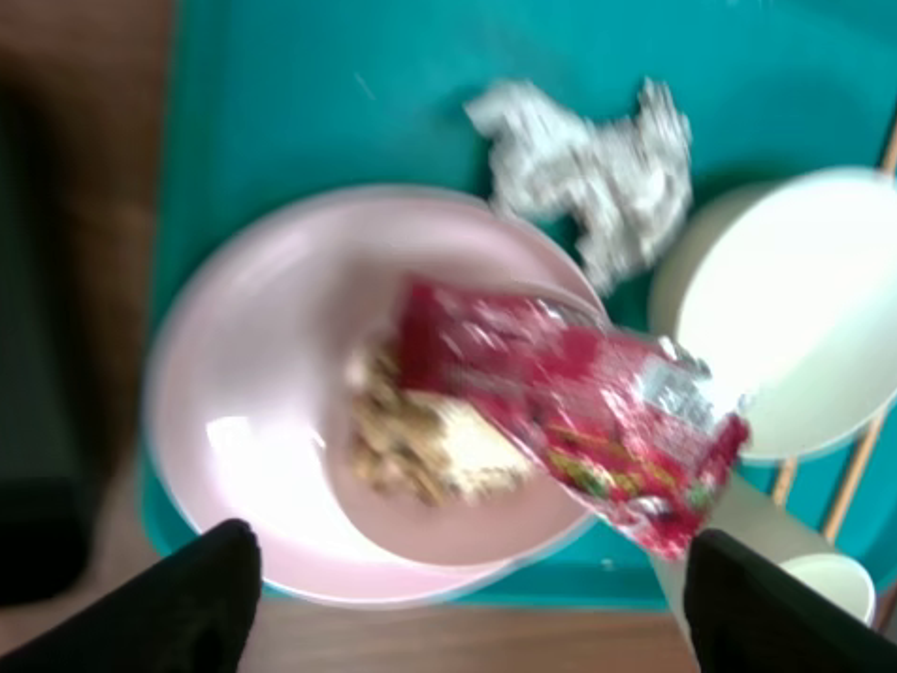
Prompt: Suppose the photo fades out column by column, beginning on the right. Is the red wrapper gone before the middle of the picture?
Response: yes

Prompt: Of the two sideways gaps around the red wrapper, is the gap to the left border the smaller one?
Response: no

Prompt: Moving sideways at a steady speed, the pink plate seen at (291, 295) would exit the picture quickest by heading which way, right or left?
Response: left

